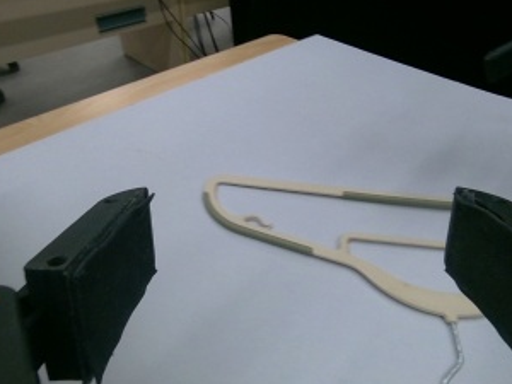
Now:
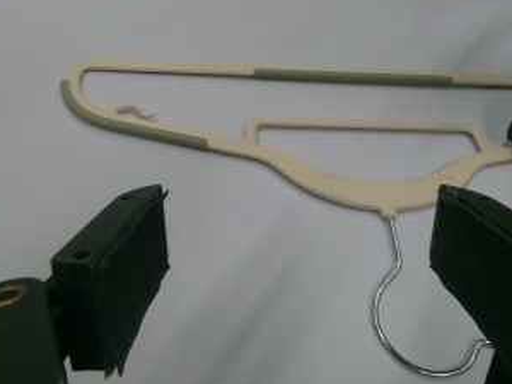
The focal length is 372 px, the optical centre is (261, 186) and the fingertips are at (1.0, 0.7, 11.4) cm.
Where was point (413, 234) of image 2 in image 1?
[472, 338]
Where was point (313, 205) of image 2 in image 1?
[390, 308]
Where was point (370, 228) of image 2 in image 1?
[435, 330]
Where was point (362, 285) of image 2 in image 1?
[429, 375]
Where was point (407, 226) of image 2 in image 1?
[466, 331]
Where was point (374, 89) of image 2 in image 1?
[438, 213]
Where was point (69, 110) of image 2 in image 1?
[210, 215]
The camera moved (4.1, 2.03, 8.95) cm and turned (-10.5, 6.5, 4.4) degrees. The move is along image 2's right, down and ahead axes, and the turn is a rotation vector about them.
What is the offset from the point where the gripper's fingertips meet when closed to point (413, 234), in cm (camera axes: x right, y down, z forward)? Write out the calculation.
Match in image 1: (472, 338)
Lens distortion: small, but the shift is too small to rely on once the turn is undone
Depth by eye ≈ 19.5 cm
Right of the camera = (x − centre x) × depth / focal length = (413 − 261) × 19.5 / 372 = 8.0 cm
Down from the camera = (y − centre y) × depth / focal length = (234 − 186) × 19.5 / 372 = 2.5 cm
From the fingertips = (right, down, depth) − fingertips = (8.0, 2.5, 19.5) − (1.0, 0.7, 11.4) = (7.0, 1.8, 8.1) cm
Between the fingers? no
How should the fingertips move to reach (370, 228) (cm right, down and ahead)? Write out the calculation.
Match in image 1: (435, 330)
Lens distortion: small, but the shift is too small to rely on once the turn is undone
Depth by eye ≈ 19.6 cm
Right of the camera = (x − centre x) × depth / focal length = (370 − 261) × 19.6 / 372 = 5.7 cm
Down from the camera = (y − centre y) × depth / focal length = (228 − 186) × 19.6 / 372 = 2.2 cm
From the fingertips = (right, down, depth) − fingertips = (5.7, 2.2, 19.6) − (1.0, 0.7, 11.4) = (4.7, 1.5, 8.2) cm
Between the fingers? no
